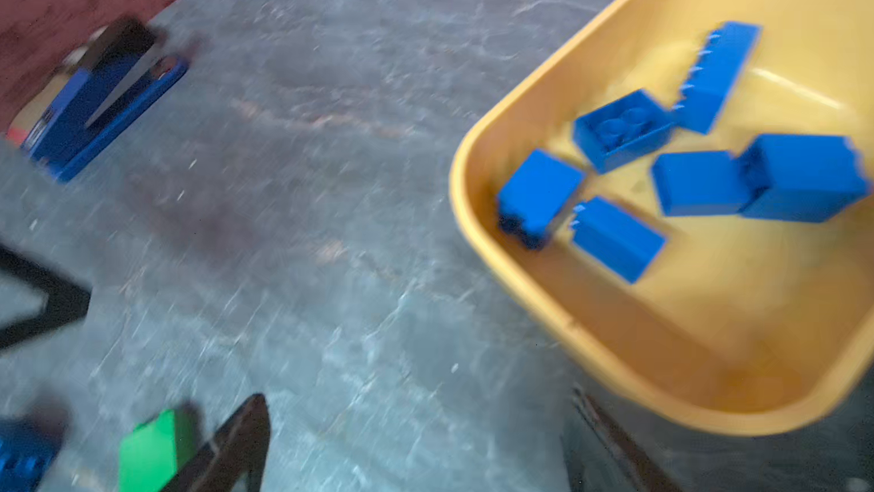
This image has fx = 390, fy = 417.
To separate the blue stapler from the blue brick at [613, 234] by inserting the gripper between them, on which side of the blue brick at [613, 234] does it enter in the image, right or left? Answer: left
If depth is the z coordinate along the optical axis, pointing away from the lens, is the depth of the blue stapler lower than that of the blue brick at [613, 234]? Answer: no
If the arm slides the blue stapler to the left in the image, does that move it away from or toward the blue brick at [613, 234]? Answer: away from
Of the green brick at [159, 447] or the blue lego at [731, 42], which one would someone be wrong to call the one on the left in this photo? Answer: the blue lego
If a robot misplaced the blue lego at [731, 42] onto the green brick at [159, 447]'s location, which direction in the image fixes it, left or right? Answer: right
